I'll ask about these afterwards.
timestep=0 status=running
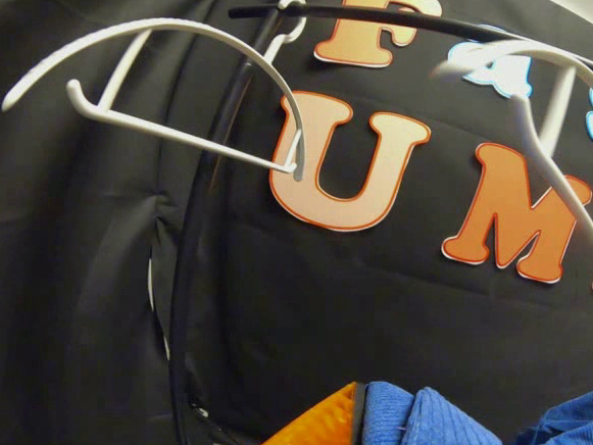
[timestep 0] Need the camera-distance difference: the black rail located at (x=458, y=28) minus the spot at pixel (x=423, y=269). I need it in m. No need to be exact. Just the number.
-0.46

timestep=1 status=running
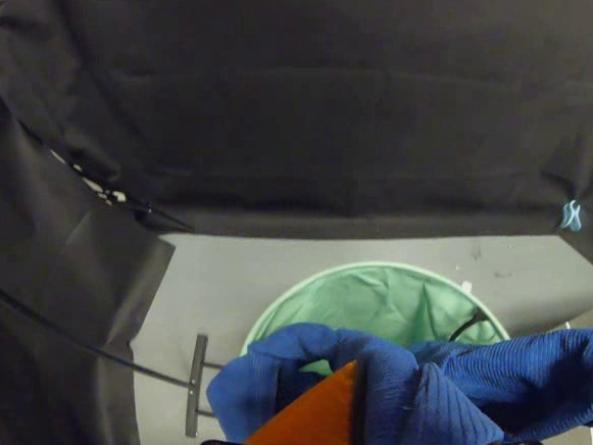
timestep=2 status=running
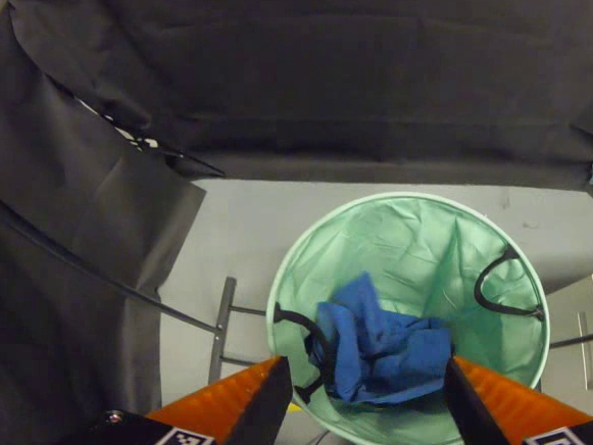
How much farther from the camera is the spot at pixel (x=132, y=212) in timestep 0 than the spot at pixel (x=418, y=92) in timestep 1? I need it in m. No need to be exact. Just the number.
0.09

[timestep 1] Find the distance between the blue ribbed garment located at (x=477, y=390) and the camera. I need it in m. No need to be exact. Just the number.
0.15

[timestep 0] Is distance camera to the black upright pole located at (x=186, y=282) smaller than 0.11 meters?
no

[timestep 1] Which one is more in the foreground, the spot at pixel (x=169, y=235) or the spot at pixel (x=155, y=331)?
spot at pixel (x=155, y=331)

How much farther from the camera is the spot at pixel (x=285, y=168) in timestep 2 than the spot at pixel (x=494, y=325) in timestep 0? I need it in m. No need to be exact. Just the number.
0.30

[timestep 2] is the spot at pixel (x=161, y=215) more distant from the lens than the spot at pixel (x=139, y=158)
yes

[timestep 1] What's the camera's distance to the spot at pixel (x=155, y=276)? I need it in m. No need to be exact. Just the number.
0.98

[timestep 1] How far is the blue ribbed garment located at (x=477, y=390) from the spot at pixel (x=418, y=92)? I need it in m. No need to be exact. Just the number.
0.59

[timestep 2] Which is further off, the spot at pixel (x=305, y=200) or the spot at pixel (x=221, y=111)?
spot at pixel (x=305, y=200)

